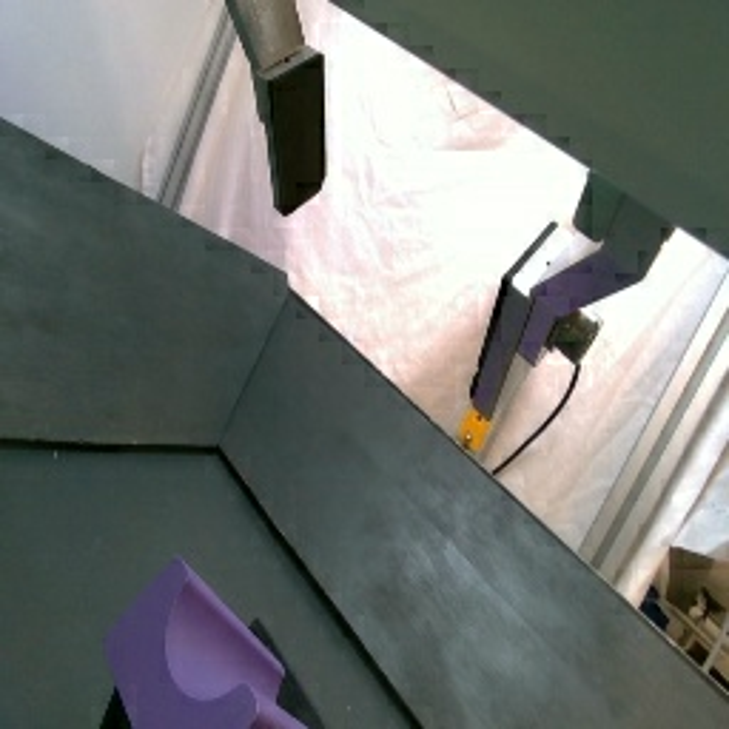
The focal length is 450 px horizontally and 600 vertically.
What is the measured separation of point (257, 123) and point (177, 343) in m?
0.502

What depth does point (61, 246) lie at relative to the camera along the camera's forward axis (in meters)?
0.401

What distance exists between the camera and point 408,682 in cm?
38.8

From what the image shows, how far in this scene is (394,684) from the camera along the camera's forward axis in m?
0.388

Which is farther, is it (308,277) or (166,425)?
(308,277)

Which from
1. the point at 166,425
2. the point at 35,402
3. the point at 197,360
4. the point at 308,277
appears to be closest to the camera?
the point at 35,402

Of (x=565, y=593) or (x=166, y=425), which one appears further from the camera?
(x=166, y=425)

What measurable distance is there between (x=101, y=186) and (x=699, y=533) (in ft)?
2.159

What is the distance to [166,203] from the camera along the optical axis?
37.39 inches

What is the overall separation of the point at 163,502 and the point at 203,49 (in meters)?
0.829

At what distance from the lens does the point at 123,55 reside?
885 millimetres

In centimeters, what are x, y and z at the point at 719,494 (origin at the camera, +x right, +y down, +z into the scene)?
(37.1, 9.7, 45.2)

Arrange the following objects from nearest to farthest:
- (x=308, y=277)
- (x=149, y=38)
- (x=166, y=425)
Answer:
(x=166, y=425), (x=308, y=277), (x=149, y=38)

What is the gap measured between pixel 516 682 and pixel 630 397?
292 mm

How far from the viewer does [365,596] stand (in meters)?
0.428

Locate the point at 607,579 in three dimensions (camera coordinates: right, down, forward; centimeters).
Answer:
(27.3, 17.2, 47.8)

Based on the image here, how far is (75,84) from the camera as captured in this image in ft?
2.756

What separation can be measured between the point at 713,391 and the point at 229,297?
55.8cm

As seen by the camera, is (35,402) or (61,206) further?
(61,206)

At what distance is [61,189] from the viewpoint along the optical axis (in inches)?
16.05

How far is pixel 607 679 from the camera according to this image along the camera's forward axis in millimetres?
387

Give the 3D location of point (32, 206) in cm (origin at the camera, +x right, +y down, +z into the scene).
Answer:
(-28.2, -10.6, 38.5)

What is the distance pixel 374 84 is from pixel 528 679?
69.3cm
